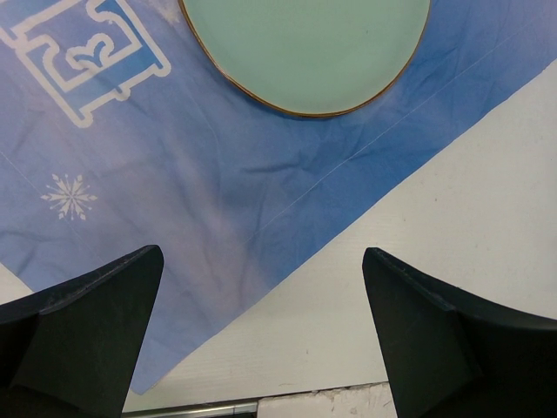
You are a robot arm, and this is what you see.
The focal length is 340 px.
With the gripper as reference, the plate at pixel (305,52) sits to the right.
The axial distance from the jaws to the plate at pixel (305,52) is 7.1 inches.
